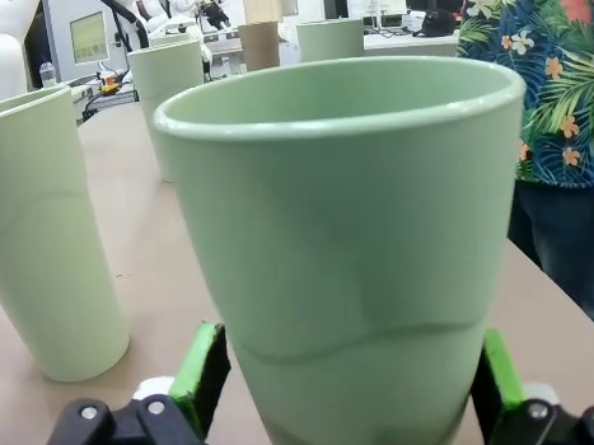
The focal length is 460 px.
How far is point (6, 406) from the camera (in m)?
0.211
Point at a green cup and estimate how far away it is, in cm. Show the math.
Pixel: (327, 40)
Edges: (299, 43), (362, 36)
Span in the image = sqrt((362 - 299)^2 + (43 - 36)^2) = 63 px
Real span: about 8.0 cm
Depth = focal length * real span / span in the image = 460 * 8.0 / 63 = 58.4 cm
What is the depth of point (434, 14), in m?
1.997
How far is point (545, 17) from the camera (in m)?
0.520
